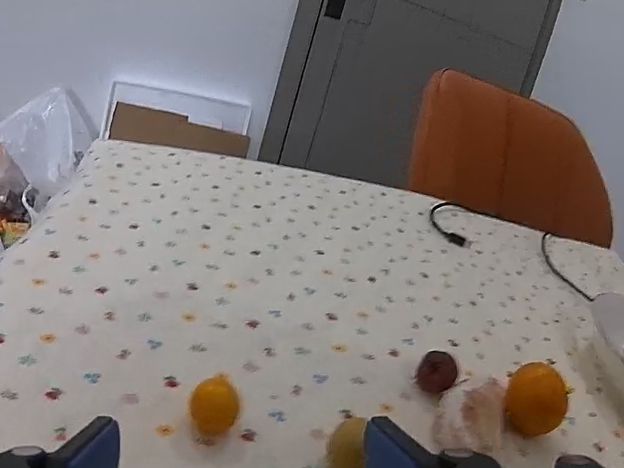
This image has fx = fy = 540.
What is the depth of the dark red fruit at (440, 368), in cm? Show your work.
True size ≈ 2.8 cm
Edges: (419, 390), (453, 356)
Size in the image = √((453 - 419)² + (390 - 356)²) = 48 px
Depth = focal length × true size / size in the image = 540 × 2.8 / 48 = 31.5 cm
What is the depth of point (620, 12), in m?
1.165
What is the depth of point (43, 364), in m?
0.245
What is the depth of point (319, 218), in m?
0.473
